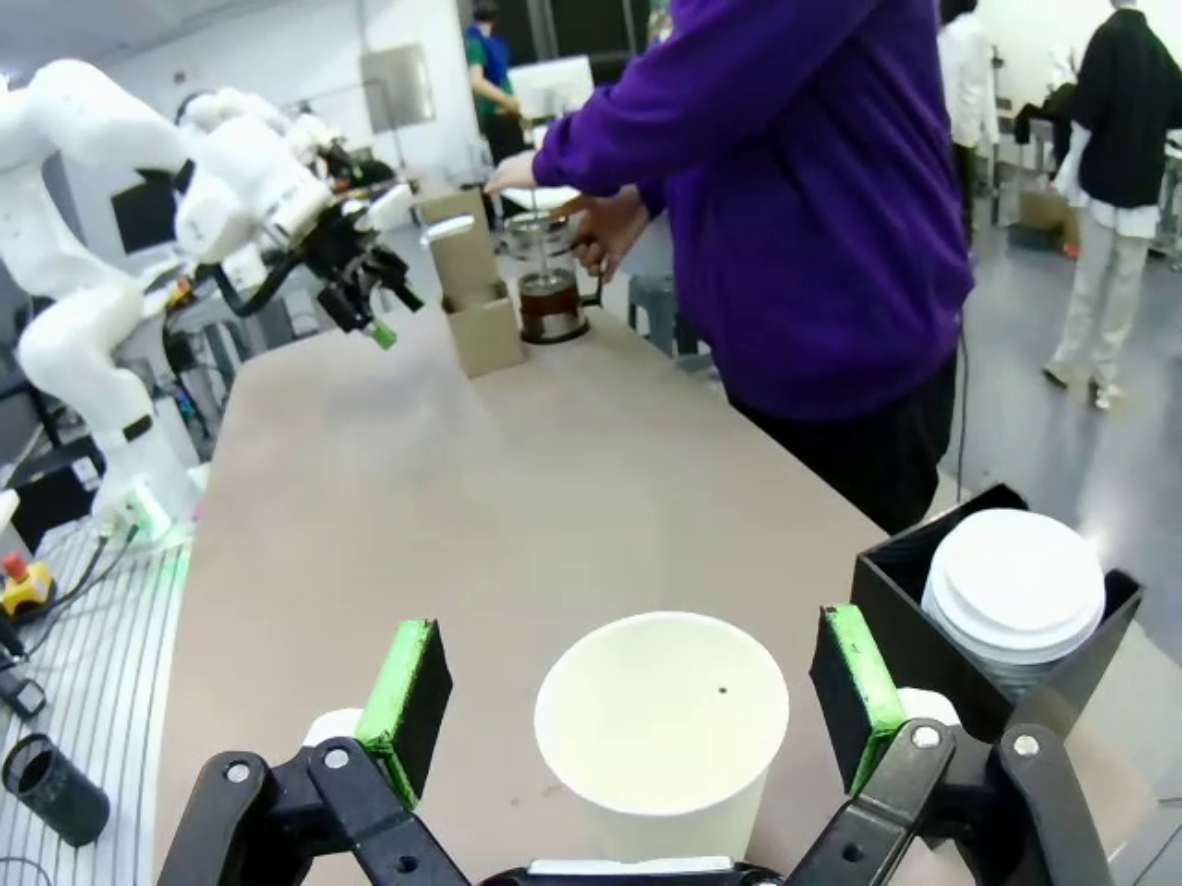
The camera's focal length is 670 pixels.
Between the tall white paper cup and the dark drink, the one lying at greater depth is the dark drink.
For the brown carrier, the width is 8.4 cm.
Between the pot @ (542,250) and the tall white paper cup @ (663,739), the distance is 72.7 cm.
